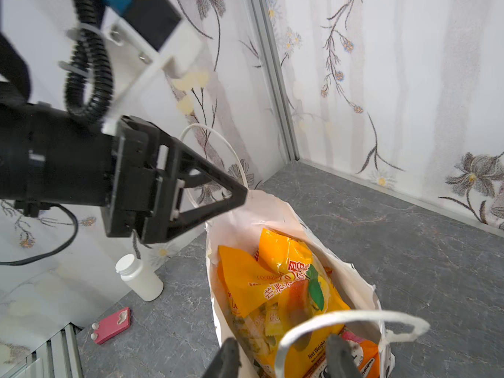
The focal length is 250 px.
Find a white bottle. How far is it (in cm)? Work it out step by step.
Position in the image: (138, 274)
Opposite edges: (121, 257), (158, 295)
Apparent span = sqrt((158 - 121)^2 + (295 - 257)^2) = 53 px
Physical span: about 11.3 cm
Depth = focal length * physical span / apparent span = 250 * 11.3 / 53 = 53.3 cm
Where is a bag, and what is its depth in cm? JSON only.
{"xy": [235, 230], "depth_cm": 34.8}
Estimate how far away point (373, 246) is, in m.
0.52
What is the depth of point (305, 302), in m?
0.30
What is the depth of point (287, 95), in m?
0.73
